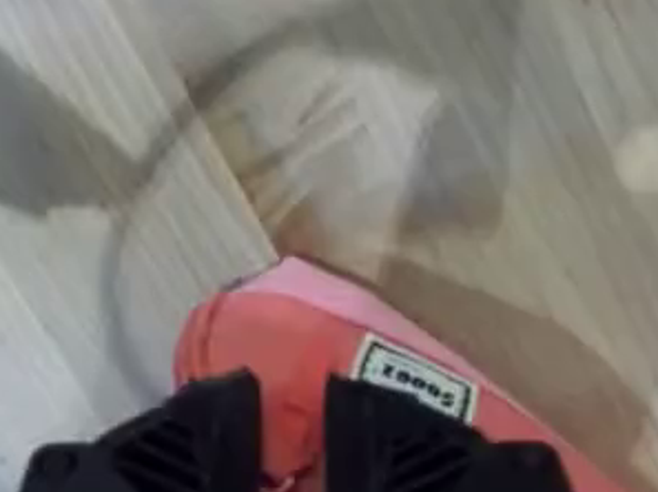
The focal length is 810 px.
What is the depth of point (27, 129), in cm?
27.4
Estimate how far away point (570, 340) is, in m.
0.263
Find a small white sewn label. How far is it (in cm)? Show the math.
Location: (393, 366)
Endpoints: (357, 353), (475, 400)
Size in pixels = √((475 - 357)² + (400 - 353)²) = 127 px
True size ≈ 3.7 cm
Distance from the camera = focal length · true size / size in pixels = 810 · 3.7 / 127 = 23.6 cm
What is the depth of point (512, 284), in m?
0.261
